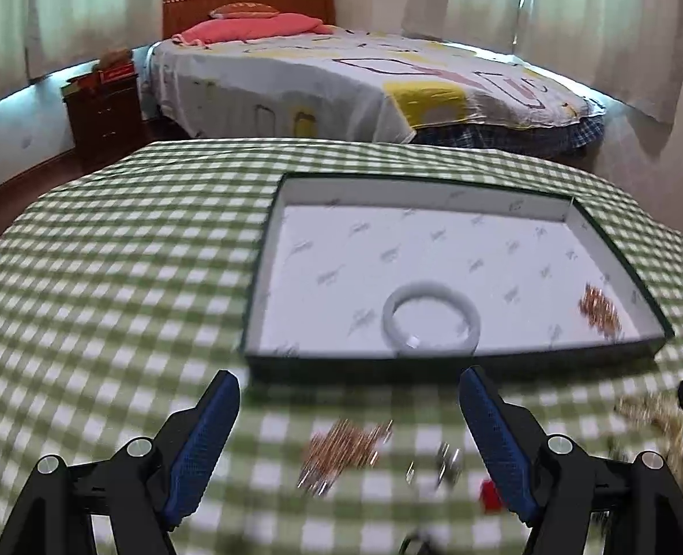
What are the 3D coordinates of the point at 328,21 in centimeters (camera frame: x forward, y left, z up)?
(230.3, 11.9, 205.5)

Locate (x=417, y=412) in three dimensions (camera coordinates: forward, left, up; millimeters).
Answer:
(191, -44, -78)

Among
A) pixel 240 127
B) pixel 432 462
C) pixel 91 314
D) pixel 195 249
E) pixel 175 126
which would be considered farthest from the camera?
pixel 175 126

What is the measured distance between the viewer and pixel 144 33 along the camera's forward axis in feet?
5.05

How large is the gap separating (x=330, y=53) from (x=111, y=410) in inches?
38.63

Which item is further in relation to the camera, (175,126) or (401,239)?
(175,126)

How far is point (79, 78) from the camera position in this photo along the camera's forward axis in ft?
4.27

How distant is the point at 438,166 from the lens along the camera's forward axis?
0.43m

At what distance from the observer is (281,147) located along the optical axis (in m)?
0.46

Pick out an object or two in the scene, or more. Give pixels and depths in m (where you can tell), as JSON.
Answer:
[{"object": "shallow dark-rimmed box", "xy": [453, 368]}, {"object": "pale bangle", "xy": [431, 322]}, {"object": "bed", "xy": [346, 71], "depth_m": 0.624}, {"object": "rose-gold chain", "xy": [346, 449]}, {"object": "green checked tablecloth", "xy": [115, 273], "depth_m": 0.267}]

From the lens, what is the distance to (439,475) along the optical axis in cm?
16.2

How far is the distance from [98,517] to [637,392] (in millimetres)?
371

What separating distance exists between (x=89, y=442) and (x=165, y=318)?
10.7 cm

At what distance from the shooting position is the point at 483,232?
328mm

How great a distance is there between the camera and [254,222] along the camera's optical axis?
0.33 metres

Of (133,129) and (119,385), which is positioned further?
(133,129)

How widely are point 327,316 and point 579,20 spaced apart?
180.8 cm

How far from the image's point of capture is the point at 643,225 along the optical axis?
391 millimetres
